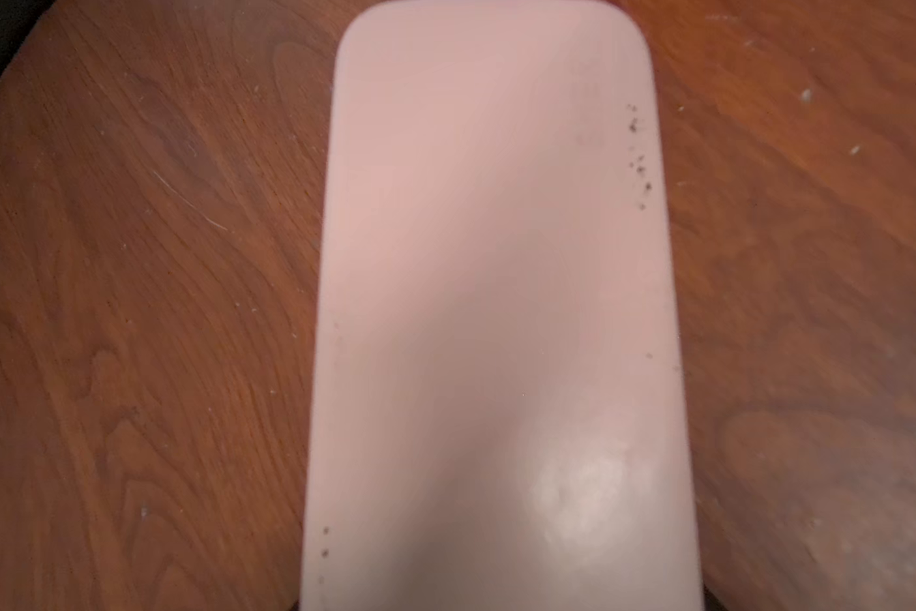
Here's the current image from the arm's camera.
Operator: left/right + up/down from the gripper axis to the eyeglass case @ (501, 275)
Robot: left: 0.2 centimetres, up: 5.5 centimetres
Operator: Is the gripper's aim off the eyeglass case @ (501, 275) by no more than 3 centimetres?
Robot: no
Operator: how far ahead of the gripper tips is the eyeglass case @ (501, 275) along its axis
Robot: 3.0 centimetres
